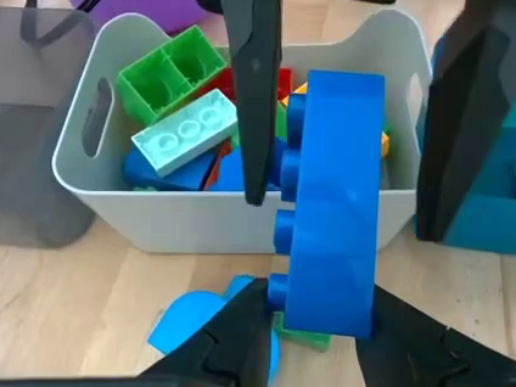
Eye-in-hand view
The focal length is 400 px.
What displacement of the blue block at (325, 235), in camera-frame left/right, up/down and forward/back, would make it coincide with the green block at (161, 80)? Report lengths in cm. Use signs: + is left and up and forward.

[8.2, 9.3, 15.6]

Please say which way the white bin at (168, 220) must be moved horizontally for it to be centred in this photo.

right

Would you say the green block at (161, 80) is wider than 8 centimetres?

Nope

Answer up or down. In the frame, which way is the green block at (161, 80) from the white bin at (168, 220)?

up

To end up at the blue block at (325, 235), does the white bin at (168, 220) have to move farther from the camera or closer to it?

closer

